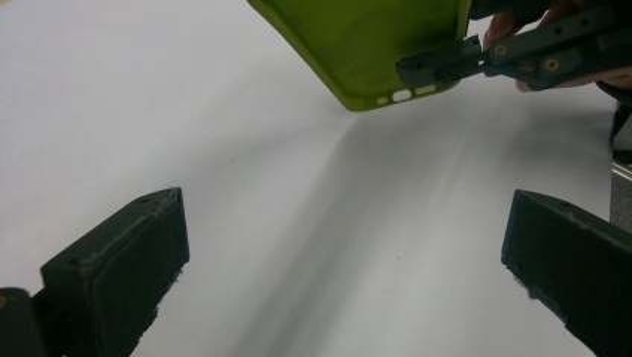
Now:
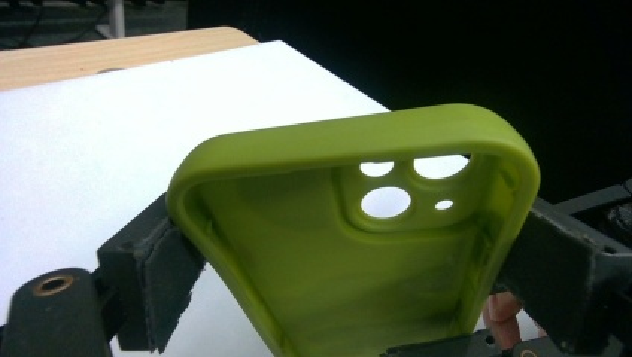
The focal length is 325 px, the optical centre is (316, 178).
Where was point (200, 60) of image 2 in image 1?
out of view
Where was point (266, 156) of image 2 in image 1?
out of view
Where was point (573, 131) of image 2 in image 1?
out of view
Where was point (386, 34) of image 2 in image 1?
out of view
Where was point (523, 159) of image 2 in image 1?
moved
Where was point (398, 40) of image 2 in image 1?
out of view
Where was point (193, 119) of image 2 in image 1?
out of view
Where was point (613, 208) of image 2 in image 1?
moved
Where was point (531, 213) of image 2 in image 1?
moved
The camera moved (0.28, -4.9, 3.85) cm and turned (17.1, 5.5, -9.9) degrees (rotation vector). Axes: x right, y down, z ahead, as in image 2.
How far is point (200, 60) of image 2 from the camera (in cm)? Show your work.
Match in image 1: out of view, so can't triangulate
Estimated depth ≈ 38.5 cm
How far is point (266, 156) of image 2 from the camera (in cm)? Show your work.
Match in image 1: out of view, so can't triangulate
Estimated depth ≈ 6.5 cm
